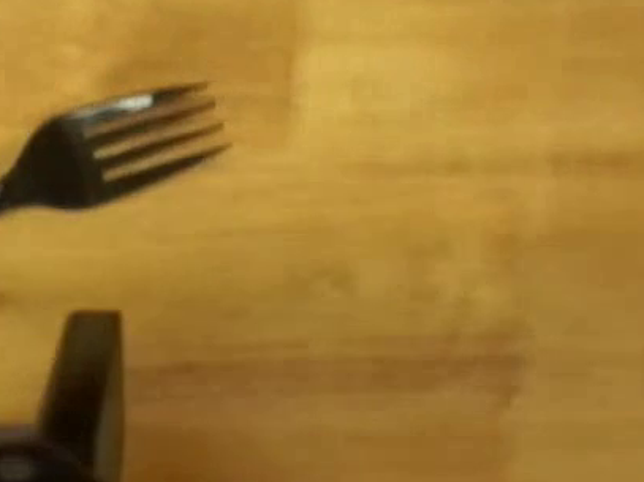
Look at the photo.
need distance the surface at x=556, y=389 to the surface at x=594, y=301 3.2cm
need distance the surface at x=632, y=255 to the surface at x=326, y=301 10.0cm
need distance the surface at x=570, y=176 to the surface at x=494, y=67 4.4cm
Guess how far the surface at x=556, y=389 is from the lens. 39.0cm
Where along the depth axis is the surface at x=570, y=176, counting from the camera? 37.1cm
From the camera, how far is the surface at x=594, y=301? 38.4cm
